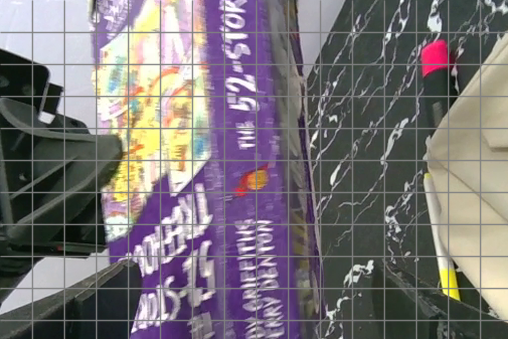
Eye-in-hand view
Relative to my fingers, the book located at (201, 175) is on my left.
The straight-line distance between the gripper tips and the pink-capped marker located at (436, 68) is 13.7 in.
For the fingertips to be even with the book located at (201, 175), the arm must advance 0.6 in.
